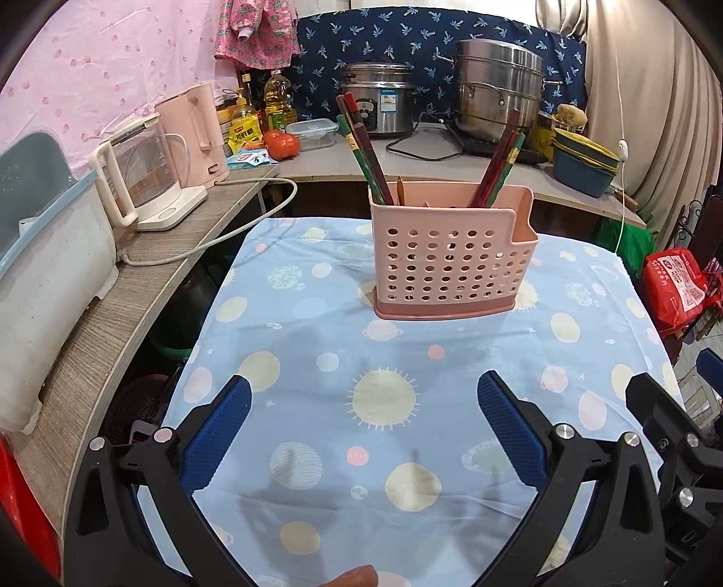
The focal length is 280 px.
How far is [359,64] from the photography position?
62.9 centimetres

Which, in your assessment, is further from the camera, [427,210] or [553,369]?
[553,369]

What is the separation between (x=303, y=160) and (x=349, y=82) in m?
0.311

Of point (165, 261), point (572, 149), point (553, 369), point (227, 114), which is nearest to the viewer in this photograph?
point (553, 369)

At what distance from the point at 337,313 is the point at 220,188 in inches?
16.64

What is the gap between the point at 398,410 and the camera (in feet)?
0.813

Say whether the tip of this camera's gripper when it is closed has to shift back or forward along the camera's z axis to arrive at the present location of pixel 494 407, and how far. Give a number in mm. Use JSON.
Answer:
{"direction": "back", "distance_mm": 43}

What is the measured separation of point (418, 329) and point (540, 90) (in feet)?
2.599

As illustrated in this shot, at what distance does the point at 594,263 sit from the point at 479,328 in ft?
1.055

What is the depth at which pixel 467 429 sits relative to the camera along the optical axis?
226 mm

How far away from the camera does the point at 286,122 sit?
0.807 meters

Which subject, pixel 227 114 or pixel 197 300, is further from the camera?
pixel 227 114

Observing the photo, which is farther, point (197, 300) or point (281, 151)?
point (281, 151)

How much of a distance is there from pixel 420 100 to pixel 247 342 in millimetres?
1101

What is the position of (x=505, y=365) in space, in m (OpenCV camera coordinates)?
(0.157, 0.079, 0.269)

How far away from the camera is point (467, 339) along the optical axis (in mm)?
299

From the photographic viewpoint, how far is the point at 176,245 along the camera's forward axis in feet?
1.219

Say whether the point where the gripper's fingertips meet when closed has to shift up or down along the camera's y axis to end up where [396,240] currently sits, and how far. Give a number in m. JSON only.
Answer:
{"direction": "up", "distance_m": 0.084}

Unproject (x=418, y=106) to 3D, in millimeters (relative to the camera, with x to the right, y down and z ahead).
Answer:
(232, -762, 937)

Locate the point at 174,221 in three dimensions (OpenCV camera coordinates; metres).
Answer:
(-0.336, -0.127, 0.404)

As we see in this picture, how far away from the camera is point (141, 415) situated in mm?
431

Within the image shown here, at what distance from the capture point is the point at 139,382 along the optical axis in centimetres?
45.7

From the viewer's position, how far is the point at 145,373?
1.602ft

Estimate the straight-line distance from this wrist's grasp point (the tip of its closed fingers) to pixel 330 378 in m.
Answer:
0.159

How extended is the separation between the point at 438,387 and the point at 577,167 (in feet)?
2.325

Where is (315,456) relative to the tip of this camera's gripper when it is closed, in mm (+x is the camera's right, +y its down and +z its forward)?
(-42, 113, 87)

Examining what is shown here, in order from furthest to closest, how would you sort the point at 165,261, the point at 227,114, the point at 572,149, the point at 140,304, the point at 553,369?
the point at 227,114 > the point at 572,149 > the point at 165,261 > the point at 140,304 > the point at 553,369
